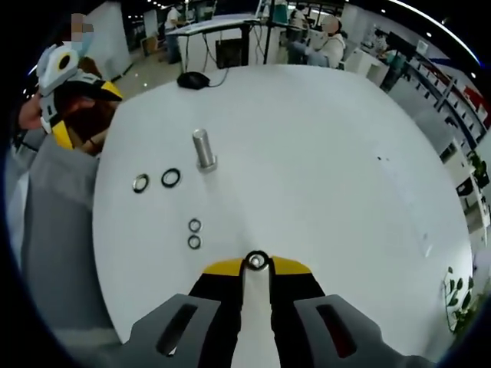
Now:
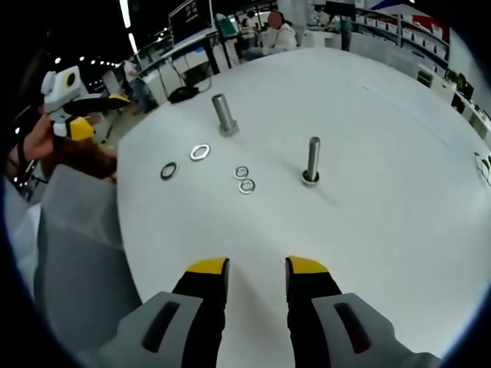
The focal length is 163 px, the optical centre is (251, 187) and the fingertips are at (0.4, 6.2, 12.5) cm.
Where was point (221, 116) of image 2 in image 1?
[199, 154]
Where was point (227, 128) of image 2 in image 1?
[204, 164]
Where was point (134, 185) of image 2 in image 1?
[110, 180]
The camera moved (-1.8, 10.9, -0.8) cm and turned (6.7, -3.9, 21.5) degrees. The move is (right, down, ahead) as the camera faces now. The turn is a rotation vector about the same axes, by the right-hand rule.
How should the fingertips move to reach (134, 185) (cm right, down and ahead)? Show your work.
In image 1: (110, 180)
Lens distortion: too large to triangulate
Depth ≈ 24.1 cm
Right of the camera ≈ -21.3 cm
Down from the camera ≈ -0.3 cm
Offset = (right, down, depth) − fingertips = (-21.3, -0.3, 24.1) − (0.4, 6.2, 12.5) = (-21.7, -6.5, 11.6) cm
Is that point where the fingertips would close? no
